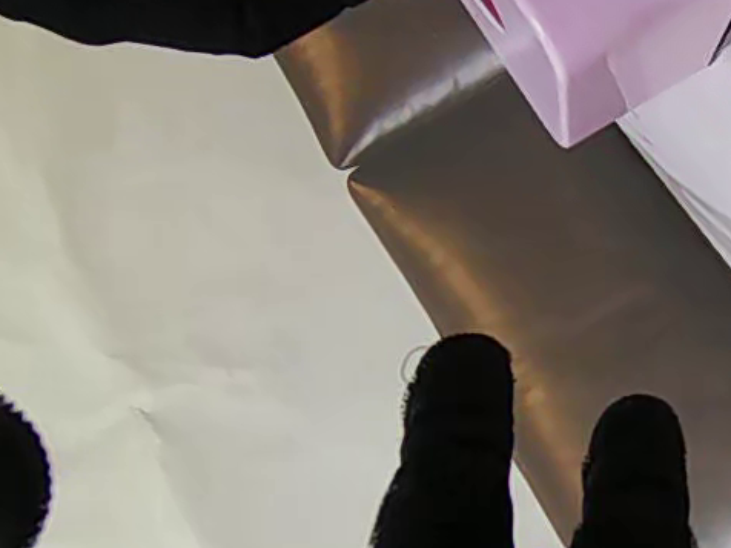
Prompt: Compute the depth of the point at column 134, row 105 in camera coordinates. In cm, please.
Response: About 69.3 centimeters from the camera.

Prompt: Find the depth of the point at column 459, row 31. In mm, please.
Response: About 636 millimeters.

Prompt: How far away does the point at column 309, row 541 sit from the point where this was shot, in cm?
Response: It's about 54.3 centimeters away.

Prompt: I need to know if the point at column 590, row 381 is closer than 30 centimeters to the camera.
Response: no

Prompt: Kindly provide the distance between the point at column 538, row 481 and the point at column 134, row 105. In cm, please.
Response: Roughly 41.0 centimeters in a straight line.

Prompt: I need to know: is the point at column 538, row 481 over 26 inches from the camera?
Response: no

